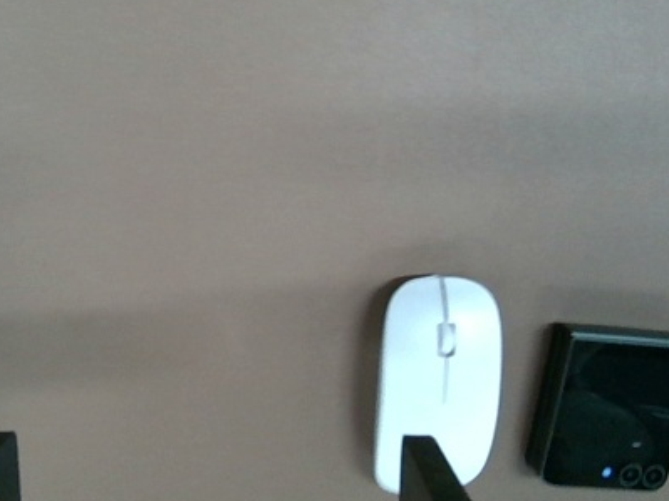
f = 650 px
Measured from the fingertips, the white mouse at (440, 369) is 0.165 m away.
